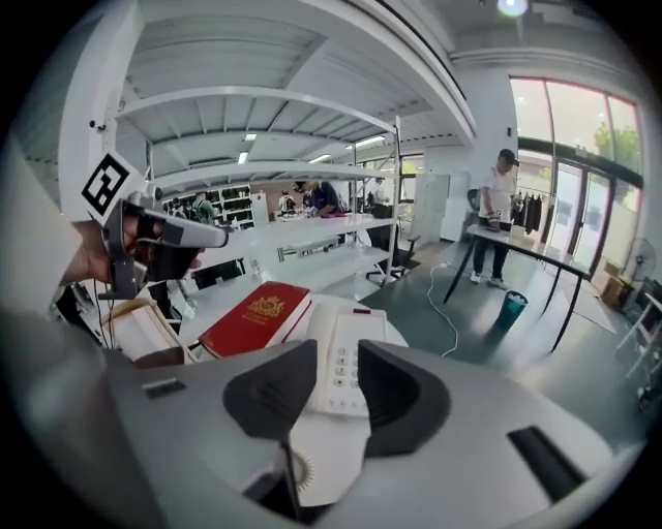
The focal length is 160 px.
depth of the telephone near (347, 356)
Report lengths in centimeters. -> 26 cm.
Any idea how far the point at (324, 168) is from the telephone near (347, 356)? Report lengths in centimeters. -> 98 cm.
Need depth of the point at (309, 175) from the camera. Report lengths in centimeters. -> 125 cm.
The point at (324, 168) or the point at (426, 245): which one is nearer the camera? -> The point at (324, 168).
